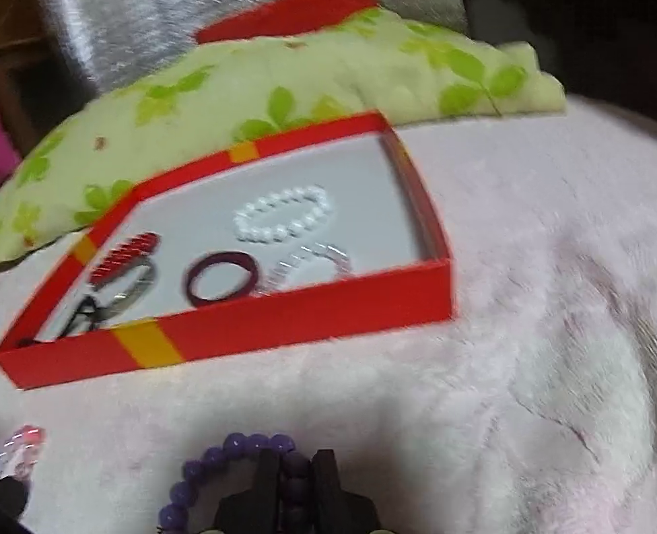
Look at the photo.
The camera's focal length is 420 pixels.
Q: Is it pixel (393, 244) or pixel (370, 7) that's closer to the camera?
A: Pixel (393, 244).
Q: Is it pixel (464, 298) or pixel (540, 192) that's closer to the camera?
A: Pixel (464, 298).
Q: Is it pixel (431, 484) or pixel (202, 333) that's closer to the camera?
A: Pixel (431, 484).
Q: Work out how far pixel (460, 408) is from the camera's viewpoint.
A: 5in.
